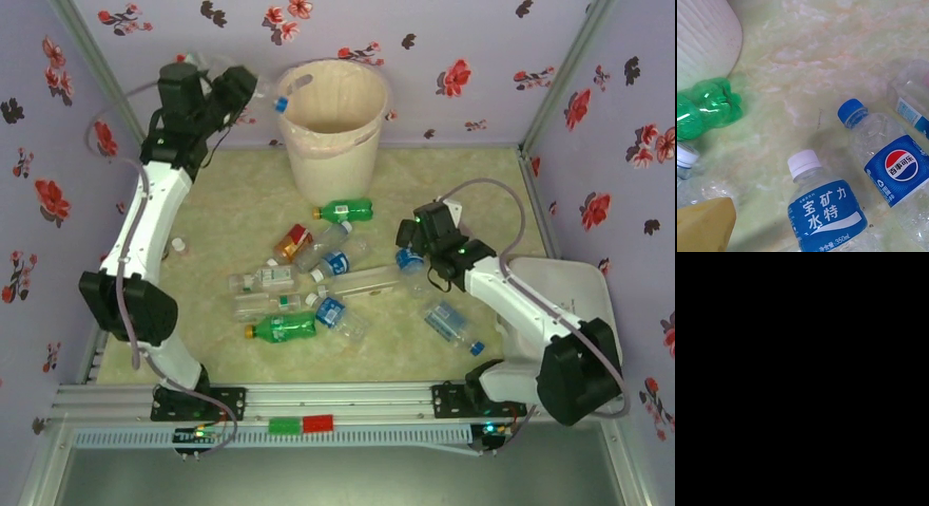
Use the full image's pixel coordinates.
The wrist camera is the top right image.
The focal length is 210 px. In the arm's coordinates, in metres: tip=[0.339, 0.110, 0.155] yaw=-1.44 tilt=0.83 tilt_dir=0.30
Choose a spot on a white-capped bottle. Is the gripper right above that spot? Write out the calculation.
White-capped bottle: pixel (824, 210)
Where the gripper would land: (857, 205)
Gap right in the picture ~ -0.026 m
Gap up in the picture ~ -0.003 m
Picture right, in the arm's axes = (cos(yaw), sin(yaw)) = (cos(-1.44), sin(-1.44)) = (0.130, -0.991)
Picture up, in the arm's axes = (-sin(yaw), cos(yaw)) = (0.991, 0.130)
Move = gap right * picture right + gap up * picture up = -0.026 * (0.130, -0.991) + (-0.003) * (0.991, 0.130) = (-0.006, 0.025) m
New position = tip + move = (0.339, 0.110) + (-0.006, 0.025) = (0.333, 0.135) m
Length of the move = sqrt((-0.006)**2 + 0.025**2) = 0.026 m
Lined up (within 0.02 m)? 0.026 >= 0.02, so no
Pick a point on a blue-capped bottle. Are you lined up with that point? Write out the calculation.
Blue-capped bottle: pixel (901, 172)
Where the gripper would land: (857, 205)
Gap right in the picture ~ 0.039 m
Gap up in the picture ~ 0.025 m
Picture right, in the arm's axes = (cos(yaw), sin(yaw)) = (cos(-1.44), sin(-1.44)) = (0.130, -0.991)
Picture up, in the arm's axes = (-sin(yaw), cos(yaw)) = (0.991, 0.130)
Move = gap right * picture right + gap up * picture up = 0.039 * (0.130, -0.991) + 0.025 * (0.991, 0.130) = (0.030, -0.035) m
New position = tip + move = (0.339, 0.110) + (0.030, -0.035) = (0.369, 0.075) m
Length of the move = sqrt(0.030**2 + (-0.035)**2) = 0.046 m
Lined up (within 0.02 m)? 0.046 >= 0.02, so no
